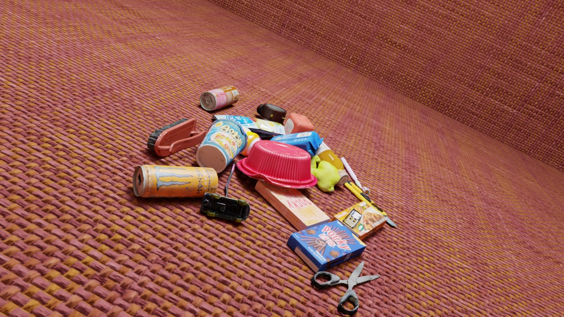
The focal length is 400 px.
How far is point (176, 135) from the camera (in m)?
0.850
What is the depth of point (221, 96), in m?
1.180
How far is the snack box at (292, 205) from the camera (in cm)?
87.3
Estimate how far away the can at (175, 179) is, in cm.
74.3
